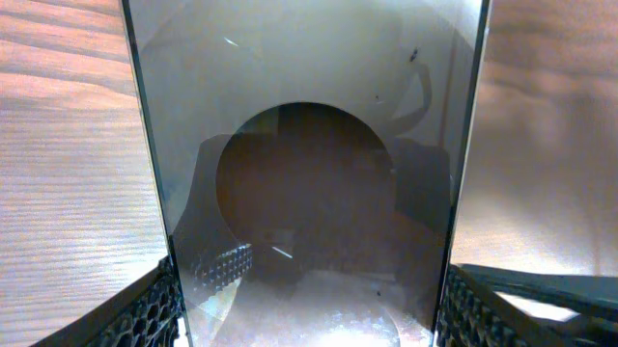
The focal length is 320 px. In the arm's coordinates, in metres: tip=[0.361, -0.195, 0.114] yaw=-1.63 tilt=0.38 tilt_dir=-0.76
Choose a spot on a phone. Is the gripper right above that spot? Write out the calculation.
Phone: pixel (307, 94)
Spot straight below the gripper: (307, 284)
Offset right in the image ≈ -0.001 m
Offset up in the image ≈ 0.056 m
Image right, in the arm's axes = (cos(yaw), sin(yaw)) = (cos(-1.63), sin(-1.63)) = (-0.059, -0.998)
Image up, in the arm's axes = (-sin(yaw), cos(yaw)) = (0.998, -0.059)
Move = offset right · image right + offset up · image up = -0.001 · (-0.059, -0.998) + 0.056 · (0.998, -0.059) = (0.056, -0.002) m
New position = tip + move = (0.361, -0.195) + (0.056, -0.002) = (0.417, -0.197) m
Distance to move = √(0.056² + (-0.002)²) = 0.056 m
Lined up (within 0.02 m)? 0.056 ≥ 0.02, so no
